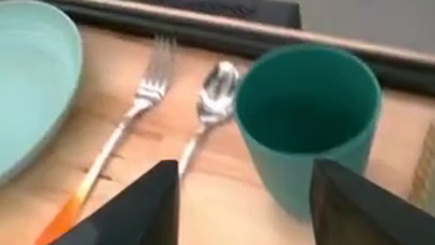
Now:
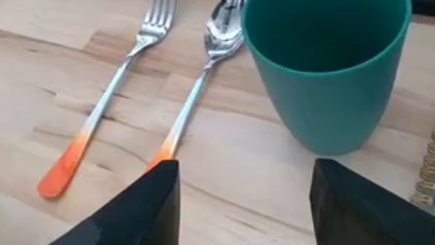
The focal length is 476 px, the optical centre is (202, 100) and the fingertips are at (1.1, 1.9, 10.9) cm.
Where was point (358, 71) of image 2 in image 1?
[334, 152]
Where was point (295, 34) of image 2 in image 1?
[279, 118]
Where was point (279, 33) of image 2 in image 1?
[265, 116]
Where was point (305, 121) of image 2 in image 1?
[288, 192]
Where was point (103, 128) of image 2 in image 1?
[99, 186]
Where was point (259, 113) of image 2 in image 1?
[246, 179]
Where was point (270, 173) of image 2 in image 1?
[254, 238]
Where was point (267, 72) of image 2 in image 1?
[254, 151]
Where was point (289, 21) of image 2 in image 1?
[274, 106]
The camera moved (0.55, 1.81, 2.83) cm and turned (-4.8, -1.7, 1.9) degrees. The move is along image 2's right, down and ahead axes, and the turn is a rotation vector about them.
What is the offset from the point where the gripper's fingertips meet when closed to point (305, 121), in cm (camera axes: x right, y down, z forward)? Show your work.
Same point in image 1: (288, 192)
Lens distortion: small
Corrected for the turn = (288, 192) rotated by (4.8, 1.7, -1.9) degrees = (304, 149)
Shift in y = 149 - 121 = 28 px
Pixels from centre = 149 - 100 = 49 px
Depth = (focal length * move down - pixels from centre * move ahead) / shift = (476 * 1.81 - 49 * 2.83) / 28 = (861.56 - 138.67) / 28 = 722.89 / 28 = 25.8 cm
Right of the camera = (x - centre x) * depth / focal length = (305 - 202) * 25.8 / 476 = 5.6 cm
Down from the camera = (y - centre y) * depth / focal length = (121 - 100) * 25.8 / 476 = 1.1 cm
From the fingertips = (right, down, depth) - fingertips = (5.6, 1.1, 25.8) - (1.1, 1.9, 10.9) = (4.5, -0.8, 14.9) cm
Would closing now pinch that exact spot? no
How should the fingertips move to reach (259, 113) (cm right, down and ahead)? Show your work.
Same point in image 1: (246, 179)
Lens distortion: small
Corrected for the turn = (246, 179) rotated by (4.8, 1.7, -1.9) degrees = (262, 137)
Shift in y = 137 - 113 = 24 px
Pixels from centre = 137 - 100 = 37 px
Depth = (focal length * move down - pixels from centre * move ahead) / shift = (476 * 1.81 - 37 * 2.83) / 24 = (861.56 - 104.71) / 24 = 756.85 / 24 = 31.5 cm
Right of the camera = (x - centre x) * depth / focal length = (259 - 202) * 31.5 / 476 = 3.8 cm
Down from the camera = (y - centre y) * depth / focal length = (113 - 100) * 31.5 / 476 = 0.9 cm
From the fingertips = (right, down, depth) - fingertips = (3.8, 0.9, 31.5) - (1.1, 1.9, 10.9) = (2.7, -1.0, 20.6) cm
Would closing now pinch that exact spot? no
